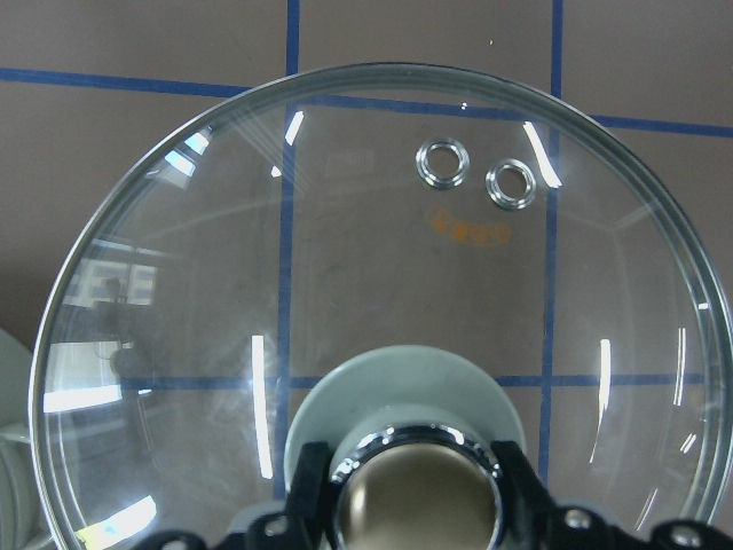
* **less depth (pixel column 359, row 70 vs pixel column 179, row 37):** pixel column 359, row 70
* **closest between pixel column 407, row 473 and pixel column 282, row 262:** pixel column 407, row 473
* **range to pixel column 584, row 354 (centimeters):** 48
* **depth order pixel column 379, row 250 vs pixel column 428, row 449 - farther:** pixel column 379, row 250
